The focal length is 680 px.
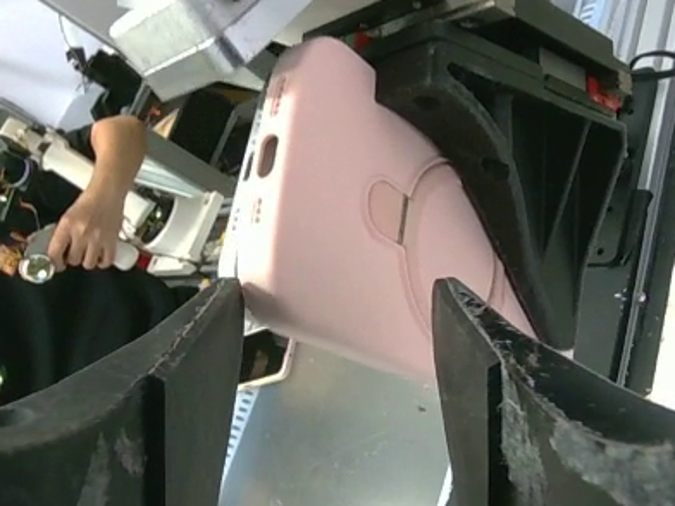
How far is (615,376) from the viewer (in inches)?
20.28

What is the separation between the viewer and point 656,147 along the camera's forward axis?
570mm

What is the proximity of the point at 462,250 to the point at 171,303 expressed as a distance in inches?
41.70

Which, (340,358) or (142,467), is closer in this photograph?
(142,467)

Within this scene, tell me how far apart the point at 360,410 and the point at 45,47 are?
9.326 feet

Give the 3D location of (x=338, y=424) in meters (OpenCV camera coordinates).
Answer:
(0.001, 0.179, 0.722)

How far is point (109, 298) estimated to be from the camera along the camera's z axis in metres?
1.175

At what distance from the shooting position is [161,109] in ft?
9.516

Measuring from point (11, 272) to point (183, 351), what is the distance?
109.4 centimetres

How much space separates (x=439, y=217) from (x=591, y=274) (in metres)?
0.414

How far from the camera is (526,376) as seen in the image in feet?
0.290

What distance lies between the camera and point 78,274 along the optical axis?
1182mm

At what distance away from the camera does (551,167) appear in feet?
0.723

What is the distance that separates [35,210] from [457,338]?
1.114 m

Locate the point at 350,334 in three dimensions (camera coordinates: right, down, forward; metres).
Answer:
(0.003, 0.020, 0.165)

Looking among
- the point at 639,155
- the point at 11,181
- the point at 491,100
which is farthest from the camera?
the point at 11,181

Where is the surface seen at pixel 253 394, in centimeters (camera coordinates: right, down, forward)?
(-10.5, 17.8, 86.6)

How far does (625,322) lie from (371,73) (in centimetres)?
42.1

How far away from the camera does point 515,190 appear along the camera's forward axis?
19.8cm

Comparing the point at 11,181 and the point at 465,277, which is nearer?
the point at 465,277

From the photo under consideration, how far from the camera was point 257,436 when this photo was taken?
82.1 cm

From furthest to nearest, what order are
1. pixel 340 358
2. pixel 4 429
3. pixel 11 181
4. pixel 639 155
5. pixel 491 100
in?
1. pixel 11 181
2. pixel 340 358
3. pixel 639 155
4. pixel 491 100
5. pixel 4 429

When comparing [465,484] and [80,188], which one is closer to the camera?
[465,484]
